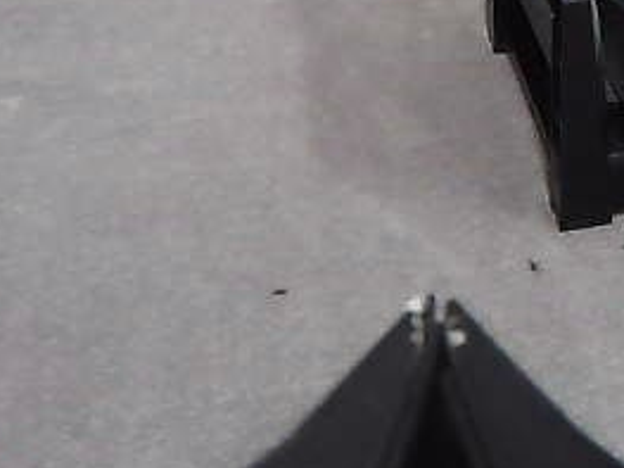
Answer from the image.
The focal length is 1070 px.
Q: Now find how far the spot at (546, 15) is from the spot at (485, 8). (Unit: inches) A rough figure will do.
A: Best guess: 5 in.
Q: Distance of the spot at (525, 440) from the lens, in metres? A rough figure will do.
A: I'd estimate 0.09 m.
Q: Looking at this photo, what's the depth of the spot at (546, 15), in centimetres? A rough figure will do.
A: Around 29 cm.
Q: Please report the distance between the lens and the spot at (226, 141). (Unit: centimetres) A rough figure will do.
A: Depth: 37 cm.
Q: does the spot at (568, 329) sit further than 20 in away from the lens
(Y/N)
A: N.
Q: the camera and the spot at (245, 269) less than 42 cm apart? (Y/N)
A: Y.
